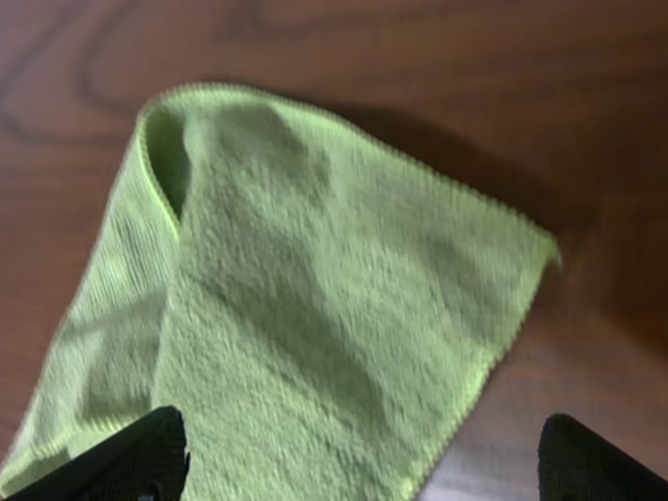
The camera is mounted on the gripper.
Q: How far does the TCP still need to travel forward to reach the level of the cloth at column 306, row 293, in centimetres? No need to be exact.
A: Around 7 centimetres forward.
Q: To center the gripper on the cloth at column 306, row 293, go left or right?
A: Going by the photo, left.
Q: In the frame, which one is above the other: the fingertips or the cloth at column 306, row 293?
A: In the frame, the cloth at column 306, row 293 is above the fingertips.
